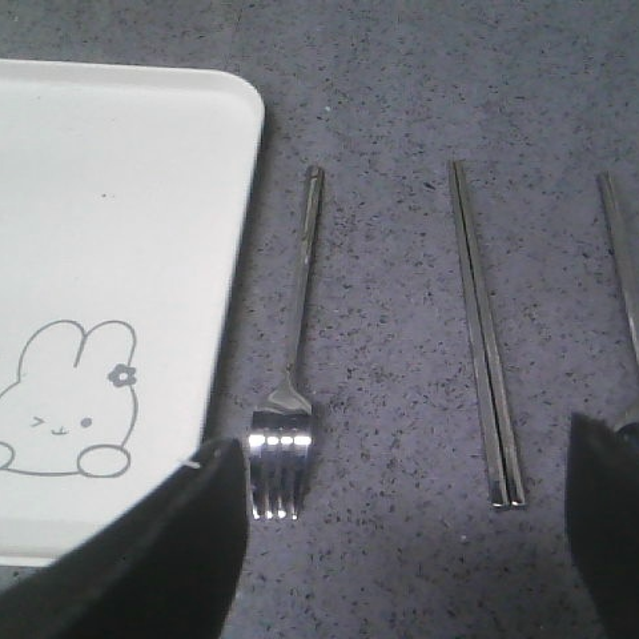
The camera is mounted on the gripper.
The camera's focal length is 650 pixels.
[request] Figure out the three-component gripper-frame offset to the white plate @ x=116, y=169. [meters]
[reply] The white plate is 0.153 meters left, 0.015 meters up and 0.252 meters forward.
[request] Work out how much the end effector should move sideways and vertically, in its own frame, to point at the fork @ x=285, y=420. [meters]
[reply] To line the gripper up with the fork @ x=285, y=420 in its own frame, it should move 0.051 meters left and 0.072 meters down.
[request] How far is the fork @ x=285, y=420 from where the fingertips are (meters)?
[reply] The gap is 0.168 meters.
